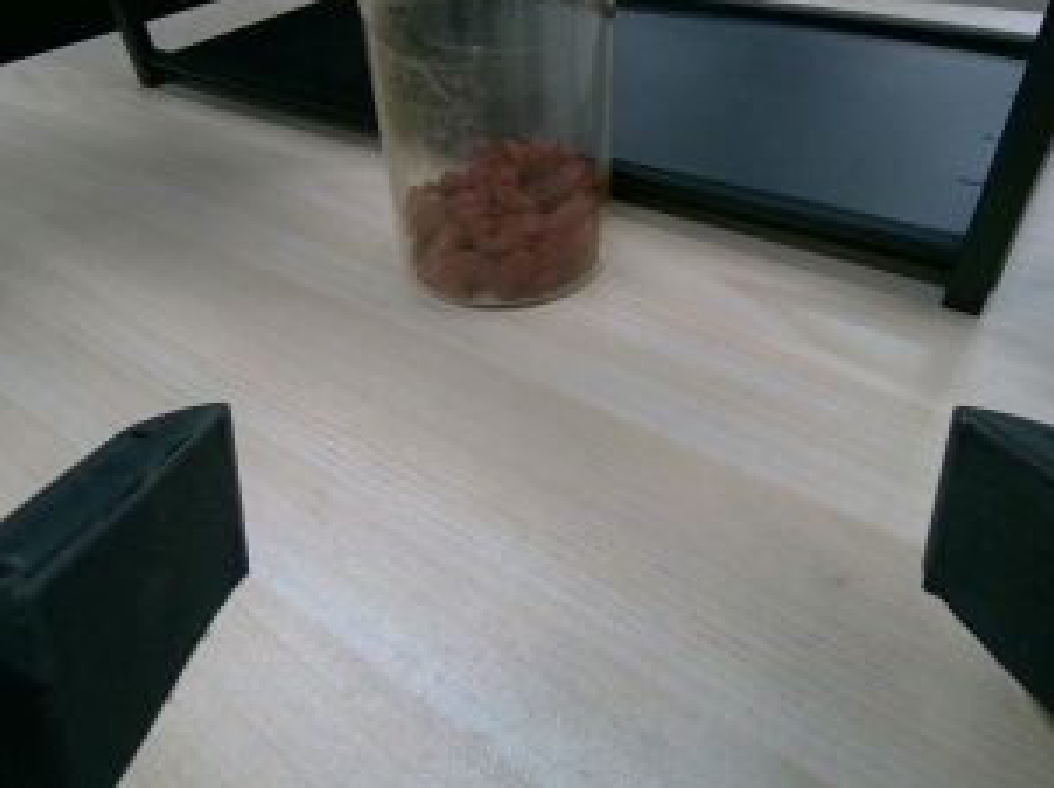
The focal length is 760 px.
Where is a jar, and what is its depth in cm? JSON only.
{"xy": [484, 33], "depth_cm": 18.0}
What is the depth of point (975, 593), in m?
0.09
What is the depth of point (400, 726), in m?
0.13
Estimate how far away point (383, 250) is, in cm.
25.1
